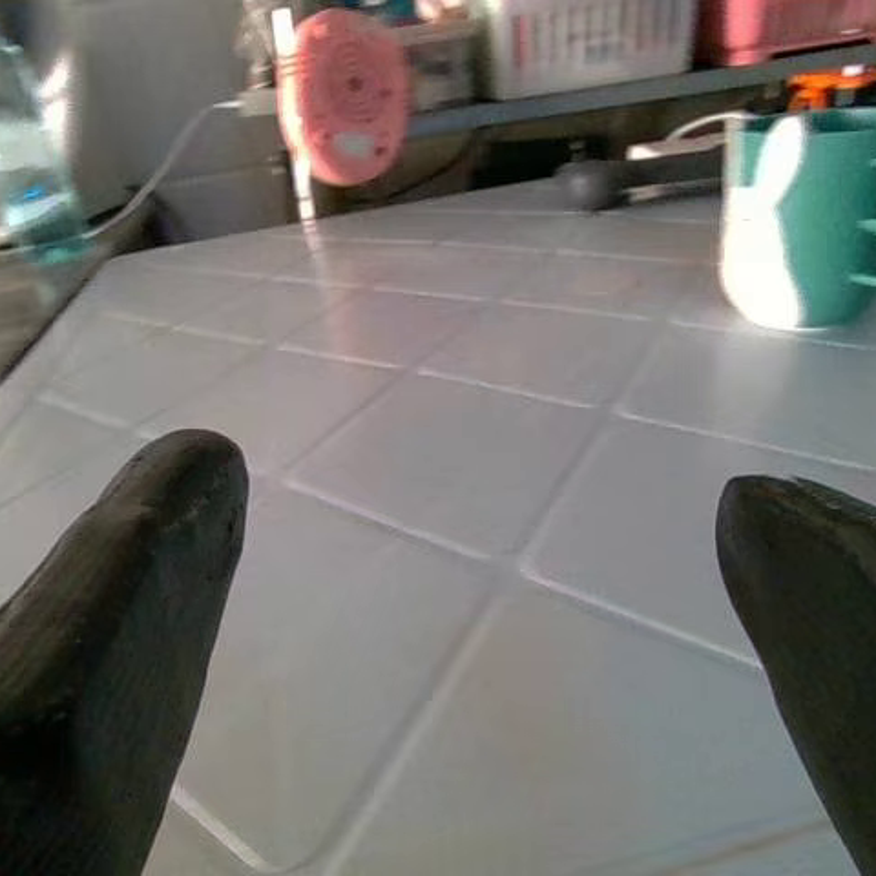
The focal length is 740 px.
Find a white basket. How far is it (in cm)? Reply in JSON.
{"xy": [548, 44], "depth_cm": 74.5}
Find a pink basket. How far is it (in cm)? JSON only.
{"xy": [743, 31], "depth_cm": 78.6}
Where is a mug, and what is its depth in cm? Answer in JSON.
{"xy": [831, 190], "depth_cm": 32.0}
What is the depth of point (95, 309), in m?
0.582
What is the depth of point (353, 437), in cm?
32.3
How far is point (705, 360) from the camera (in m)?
0.350
